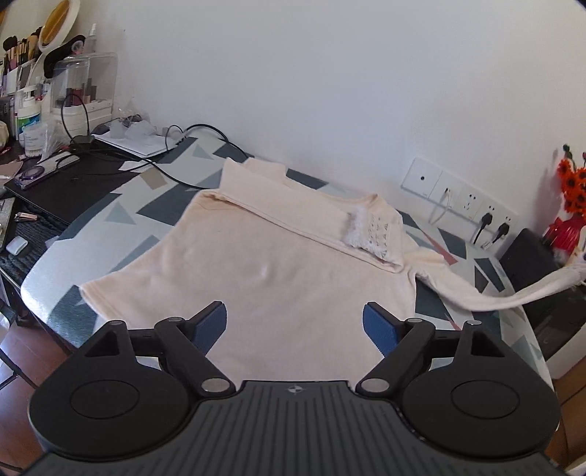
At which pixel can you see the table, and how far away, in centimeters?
(121, 216), 36.2 centimeters

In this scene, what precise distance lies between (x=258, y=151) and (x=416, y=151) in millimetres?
399

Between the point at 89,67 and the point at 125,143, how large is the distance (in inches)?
11.15

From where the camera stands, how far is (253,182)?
506 millimetres

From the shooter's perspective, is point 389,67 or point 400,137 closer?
point 389,67

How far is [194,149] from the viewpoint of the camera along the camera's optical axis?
23.14 inches

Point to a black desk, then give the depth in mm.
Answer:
(73, 175), 397 mm

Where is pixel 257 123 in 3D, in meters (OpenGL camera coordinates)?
(-0.091, 0.292, -0.630)

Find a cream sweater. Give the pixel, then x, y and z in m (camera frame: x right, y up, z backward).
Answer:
(263, 263), at (-0.042, -0.029, -0.376)

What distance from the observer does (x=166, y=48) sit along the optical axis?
0.533 metres

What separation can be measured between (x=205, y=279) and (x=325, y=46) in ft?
1.804

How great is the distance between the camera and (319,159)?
65.6 centimetres

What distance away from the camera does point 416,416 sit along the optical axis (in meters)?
0.046

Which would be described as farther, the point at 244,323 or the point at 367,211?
the point at 367,211

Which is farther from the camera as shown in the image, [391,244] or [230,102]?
[230,102]

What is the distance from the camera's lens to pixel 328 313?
34.1 cm

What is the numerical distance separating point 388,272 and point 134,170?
521 mm

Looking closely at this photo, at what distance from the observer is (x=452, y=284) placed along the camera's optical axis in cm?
46.6

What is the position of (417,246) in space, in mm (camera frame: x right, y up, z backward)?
(252, -10, -521)

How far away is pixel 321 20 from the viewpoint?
46.5cm
